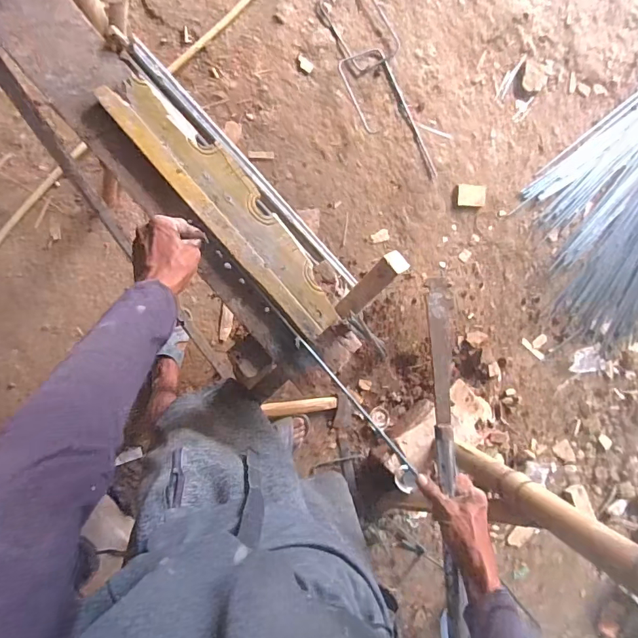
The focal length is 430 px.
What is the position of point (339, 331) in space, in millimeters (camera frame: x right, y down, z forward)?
(31, 18, 644)

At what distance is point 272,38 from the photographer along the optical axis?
4.630ft

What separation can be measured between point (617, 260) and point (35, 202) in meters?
2.014

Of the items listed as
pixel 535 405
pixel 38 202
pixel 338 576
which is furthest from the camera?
pixel 535 405

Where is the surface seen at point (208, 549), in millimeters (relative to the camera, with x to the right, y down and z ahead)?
(-95, 200, 375)

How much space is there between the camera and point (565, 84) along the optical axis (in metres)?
1.571

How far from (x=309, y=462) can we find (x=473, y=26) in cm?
157.0

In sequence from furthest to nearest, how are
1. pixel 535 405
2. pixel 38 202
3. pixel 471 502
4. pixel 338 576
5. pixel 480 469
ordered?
pixel 535 405, pixel 38 202, pixel 480 469, pixel 471 502, pixel 338 576

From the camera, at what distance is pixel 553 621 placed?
1685mm

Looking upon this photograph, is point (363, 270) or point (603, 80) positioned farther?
point (603, 80)

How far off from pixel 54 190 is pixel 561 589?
229.5 cm

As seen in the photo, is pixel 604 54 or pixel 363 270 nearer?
pixel 363 270

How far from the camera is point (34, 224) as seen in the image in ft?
4.457

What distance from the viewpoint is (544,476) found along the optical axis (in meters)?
1.615

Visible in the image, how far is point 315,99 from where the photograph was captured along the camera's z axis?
1431mm

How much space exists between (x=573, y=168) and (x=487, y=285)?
53.6 cm

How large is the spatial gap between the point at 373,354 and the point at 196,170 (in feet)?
3.130

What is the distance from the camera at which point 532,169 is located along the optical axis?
154.8cm

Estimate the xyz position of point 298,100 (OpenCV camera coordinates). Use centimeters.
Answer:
(-6.8, -72.1, 143.1)

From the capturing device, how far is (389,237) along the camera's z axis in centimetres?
144.4

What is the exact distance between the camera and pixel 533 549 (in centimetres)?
166.3

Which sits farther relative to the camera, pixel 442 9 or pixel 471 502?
pixel 442 9

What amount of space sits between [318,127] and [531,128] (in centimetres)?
76.8
